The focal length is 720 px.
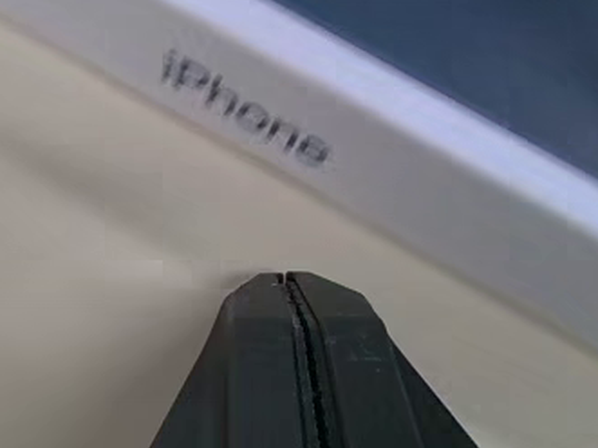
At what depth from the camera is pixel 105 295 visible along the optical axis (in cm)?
9.6

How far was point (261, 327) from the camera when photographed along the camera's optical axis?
3.09 inches

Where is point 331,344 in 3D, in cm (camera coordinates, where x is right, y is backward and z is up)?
(0.3, -7.6, -1.3)

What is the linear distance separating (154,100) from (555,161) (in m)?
0.057

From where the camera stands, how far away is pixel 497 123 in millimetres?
89

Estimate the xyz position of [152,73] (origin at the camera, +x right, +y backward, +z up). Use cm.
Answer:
(-2.2, -10.3, 2.2)

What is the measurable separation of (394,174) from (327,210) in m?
0.015

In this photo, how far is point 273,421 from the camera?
0.066 metres

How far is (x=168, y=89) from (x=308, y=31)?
2.6cm

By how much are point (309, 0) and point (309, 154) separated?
0.071 ft

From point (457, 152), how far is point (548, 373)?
43mm

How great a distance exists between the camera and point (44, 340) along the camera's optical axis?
0.091 meters

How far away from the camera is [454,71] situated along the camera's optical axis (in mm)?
91

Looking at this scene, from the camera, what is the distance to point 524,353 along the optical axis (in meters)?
0.110

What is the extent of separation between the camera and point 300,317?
0.271 ft

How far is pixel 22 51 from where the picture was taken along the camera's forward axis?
0.350 ft

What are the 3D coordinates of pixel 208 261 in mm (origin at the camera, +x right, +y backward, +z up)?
(-13, -103, -5)

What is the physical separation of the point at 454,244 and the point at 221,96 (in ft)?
0.128
